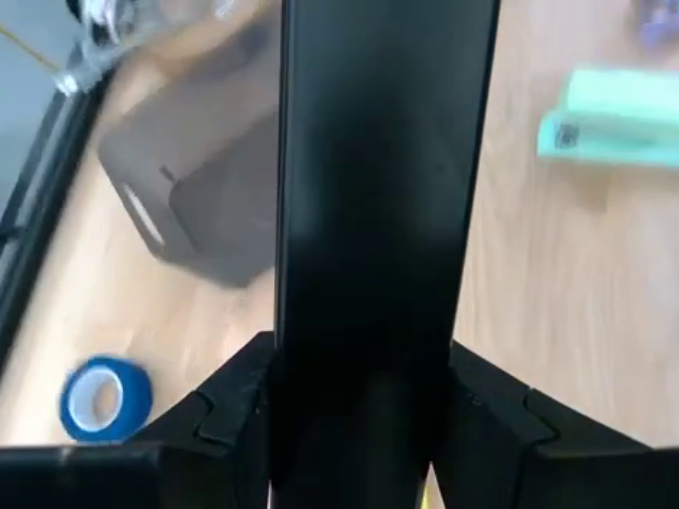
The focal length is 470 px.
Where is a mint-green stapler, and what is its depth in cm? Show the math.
Location: (632, 117)
Opposite edges: (647, 164), (651, 73)
Size in the image = √((651 - 647)² + (164 - 73)²) = 91 px
Real size ≈ 5.6 cm
Distance from the camera = focal length × real size / size in the image = 470 × 5.6 / 91 = 28.9 cm
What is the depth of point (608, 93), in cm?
27.7
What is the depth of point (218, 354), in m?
0.339
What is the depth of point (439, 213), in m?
0.076
